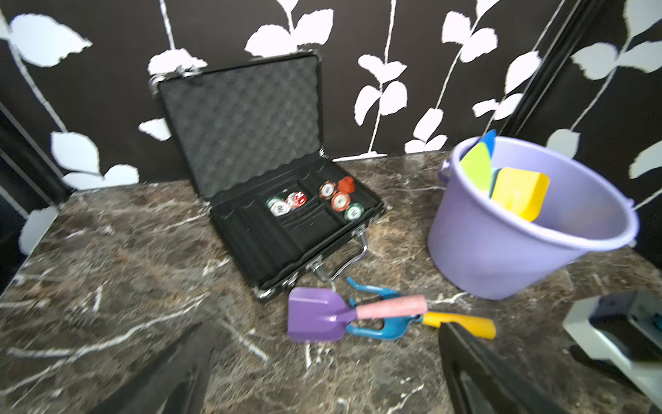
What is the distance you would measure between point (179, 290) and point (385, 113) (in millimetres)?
571

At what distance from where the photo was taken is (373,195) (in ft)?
1.605

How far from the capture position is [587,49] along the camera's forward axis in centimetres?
56.3

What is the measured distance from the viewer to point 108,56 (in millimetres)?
388

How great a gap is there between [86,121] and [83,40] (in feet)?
0.453

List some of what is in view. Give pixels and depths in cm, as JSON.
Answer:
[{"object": "lilac bucket", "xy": [502, 251], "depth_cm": 29.6}, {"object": "purple spade", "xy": [314, 315], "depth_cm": 33.7}]

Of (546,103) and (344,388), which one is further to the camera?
(546,103)

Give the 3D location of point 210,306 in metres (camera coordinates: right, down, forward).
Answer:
(-0.170, 0.147, 0.345)

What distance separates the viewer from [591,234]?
0.997 ft

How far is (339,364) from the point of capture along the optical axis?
0.996 feet

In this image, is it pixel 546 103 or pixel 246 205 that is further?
pixel 546 103

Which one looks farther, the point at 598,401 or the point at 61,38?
the point at 61,38

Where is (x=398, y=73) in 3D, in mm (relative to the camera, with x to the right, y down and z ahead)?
(173, -280, 546)

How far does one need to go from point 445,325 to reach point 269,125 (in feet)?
1.449

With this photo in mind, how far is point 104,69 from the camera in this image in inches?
15.65

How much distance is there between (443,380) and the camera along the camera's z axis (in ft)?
0.983

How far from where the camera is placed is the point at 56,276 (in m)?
0.359

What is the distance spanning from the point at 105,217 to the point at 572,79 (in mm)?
1118
